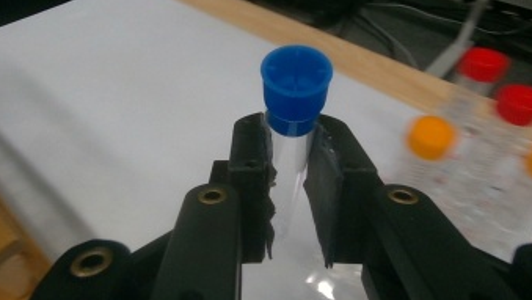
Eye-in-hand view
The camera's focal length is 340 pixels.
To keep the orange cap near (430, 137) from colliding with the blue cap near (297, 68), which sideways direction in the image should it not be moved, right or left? left
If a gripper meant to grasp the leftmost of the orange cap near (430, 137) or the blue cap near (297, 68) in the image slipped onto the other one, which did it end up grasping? the orange cap
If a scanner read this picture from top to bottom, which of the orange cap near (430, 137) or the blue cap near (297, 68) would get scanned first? the blue cap
